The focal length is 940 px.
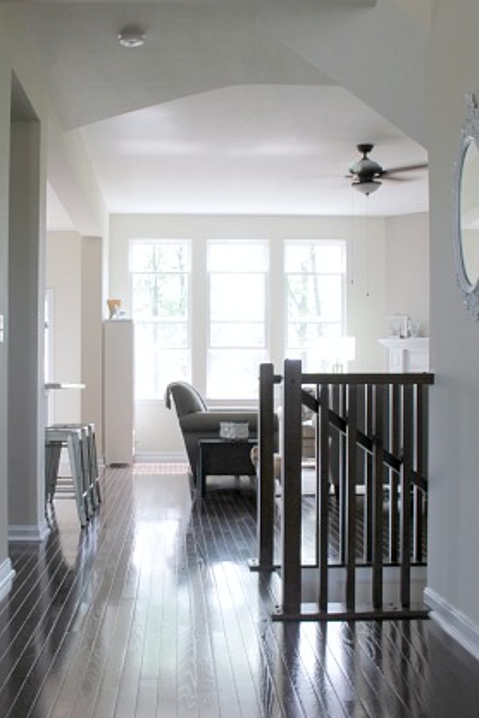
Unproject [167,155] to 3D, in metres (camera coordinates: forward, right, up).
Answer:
(8.37, -0.64, 1.82)

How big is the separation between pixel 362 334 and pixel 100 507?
5.57 meters

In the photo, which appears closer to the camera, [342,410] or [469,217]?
[469,217]

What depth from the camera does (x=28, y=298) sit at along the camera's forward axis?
17.6 ft

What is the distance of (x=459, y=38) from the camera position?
3470 millimetres

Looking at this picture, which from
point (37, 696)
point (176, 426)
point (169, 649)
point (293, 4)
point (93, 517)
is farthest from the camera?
point (176, 426)

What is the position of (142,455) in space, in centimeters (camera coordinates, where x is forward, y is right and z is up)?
(1130, -118, -117)

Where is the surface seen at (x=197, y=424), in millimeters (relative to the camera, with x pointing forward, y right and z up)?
(7764, -351, -543)

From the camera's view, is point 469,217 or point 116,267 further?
point 116,267

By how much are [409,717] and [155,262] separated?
938 cm

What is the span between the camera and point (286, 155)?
8433 mm

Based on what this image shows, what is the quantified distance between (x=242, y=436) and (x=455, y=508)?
403 cm

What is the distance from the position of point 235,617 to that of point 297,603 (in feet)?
0.83

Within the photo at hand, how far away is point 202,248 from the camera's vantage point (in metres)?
11.6

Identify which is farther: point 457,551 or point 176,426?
point 176,426

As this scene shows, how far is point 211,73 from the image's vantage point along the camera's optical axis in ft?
19.0

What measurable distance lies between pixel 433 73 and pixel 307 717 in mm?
2561

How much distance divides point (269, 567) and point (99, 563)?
89cm

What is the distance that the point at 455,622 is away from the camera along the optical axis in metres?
3.48

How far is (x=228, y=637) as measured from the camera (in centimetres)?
343

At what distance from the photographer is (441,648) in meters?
3.31

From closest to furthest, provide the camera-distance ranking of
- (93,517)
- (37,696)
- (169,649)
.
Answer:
(37,696), (169,649), (93,517)

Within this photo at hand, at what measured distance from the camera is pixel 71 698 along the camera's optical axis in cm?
276
